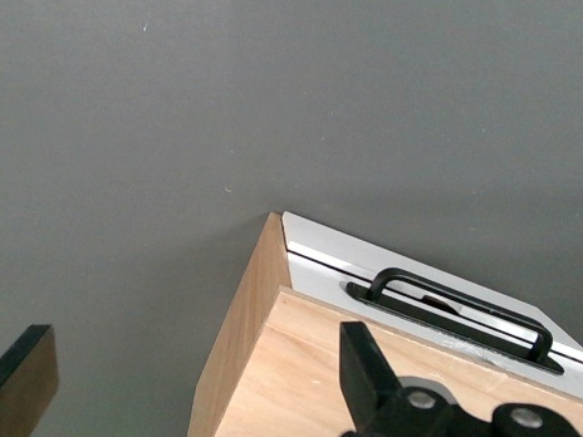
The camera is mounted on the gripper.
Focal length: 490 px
Suppose you drive the end effector forward by 120 mm. Would you still come up short of the handle? Reply YES or NO.
YES

Find the left/right offset of the handle relative to the tips of the gripper. Answer in a sentence.
The left-right offset of the handle with respect to the end effector is 283 mm to the right.

